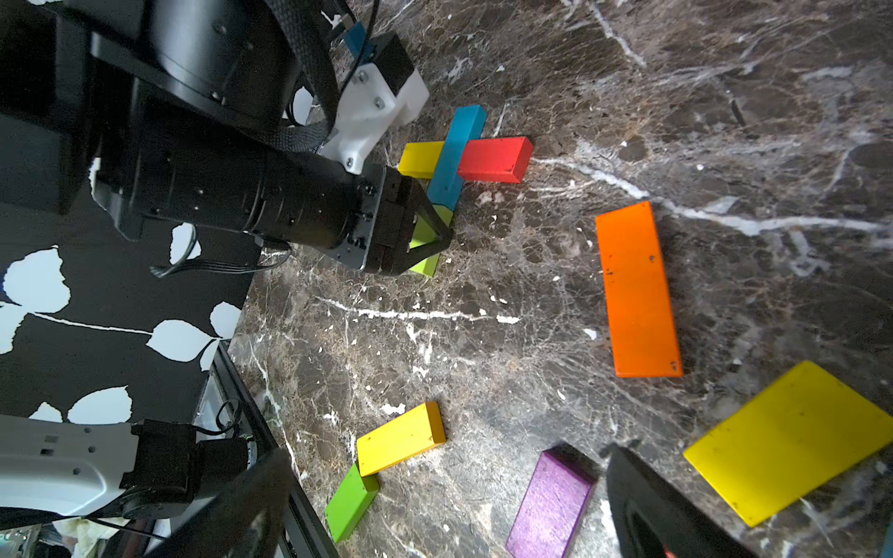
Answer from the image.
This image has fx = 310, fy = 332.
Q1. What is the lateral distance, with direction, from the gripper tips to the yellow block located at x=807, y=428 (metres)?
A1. Right: 0.140m.

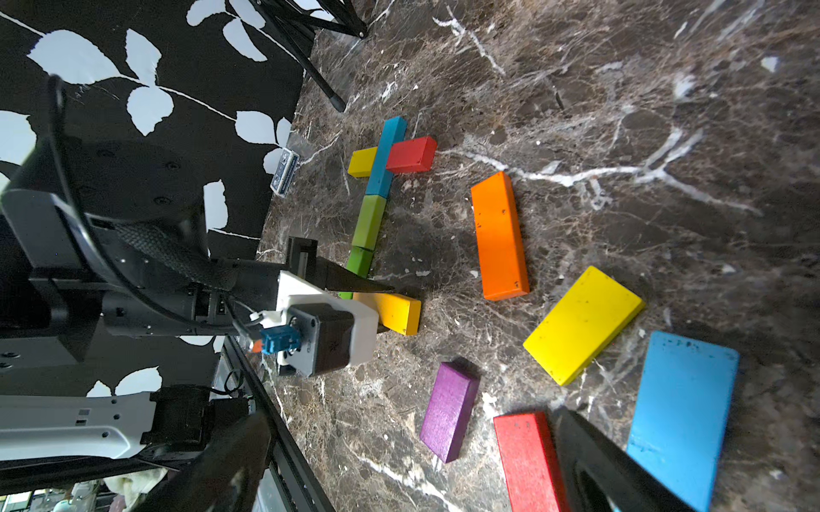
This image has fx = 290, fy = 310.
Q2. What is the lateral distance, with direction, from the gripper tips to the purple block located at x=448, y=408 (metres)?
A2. Right: 0.030m.

